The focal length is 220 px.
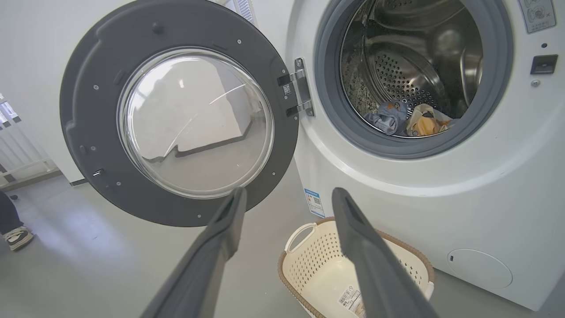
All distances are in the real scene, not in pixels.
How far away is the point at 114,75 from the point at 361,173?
1.693 feet

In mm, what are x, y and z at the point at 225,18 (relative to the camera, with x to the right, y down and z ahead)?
(-100, -249, 378)

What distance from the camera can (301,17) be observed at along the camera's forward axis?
41.6 centimetres

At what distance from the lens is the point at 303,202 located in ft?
2.706

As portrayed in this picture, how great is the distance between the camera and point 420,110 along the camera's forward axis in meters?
0.498

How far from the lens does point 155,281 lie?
2.205 ft

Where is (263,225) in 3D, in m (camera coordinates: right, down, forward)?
(-0.066, 0.243, 0.773)

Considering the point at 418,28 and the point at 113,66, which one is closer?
the point at 113,66

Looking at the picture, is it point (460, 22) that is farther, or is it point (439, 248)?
point (460, 22)

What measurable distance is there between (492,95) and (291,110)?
342 millimetres

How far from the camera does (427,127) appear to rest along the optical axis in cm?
47.6

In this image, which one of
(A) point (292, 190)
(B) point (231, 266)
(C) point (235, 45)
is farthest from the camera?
(A) point (292, 190)

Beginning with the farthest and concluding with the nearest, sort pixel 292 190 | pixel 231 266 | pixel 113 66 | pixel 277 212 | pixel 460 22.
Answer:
pixel 292 190 → pixel 277 212 → pixel 231 266 → pixel 460 22 → pixel 113 66

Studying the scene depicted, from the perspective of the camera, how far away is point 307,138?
0.557 metres

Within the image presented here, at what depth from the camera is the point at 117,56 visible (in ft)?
1.087

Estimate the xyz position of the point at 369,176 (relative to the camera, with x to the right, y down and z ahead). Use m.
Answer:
(0.201, 0.043, 0.492)

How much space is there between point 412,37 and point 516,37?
38.7 cm

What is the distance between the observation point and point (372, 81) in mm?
638

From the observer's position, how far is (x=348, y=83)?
0.550 m

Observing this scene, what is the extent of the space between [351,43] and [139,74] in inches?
19.37

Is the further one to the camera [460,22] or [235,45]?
[460,22]

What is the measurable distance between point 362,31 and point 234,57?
15.11 inches

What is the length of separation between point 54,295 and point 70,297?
97 mm
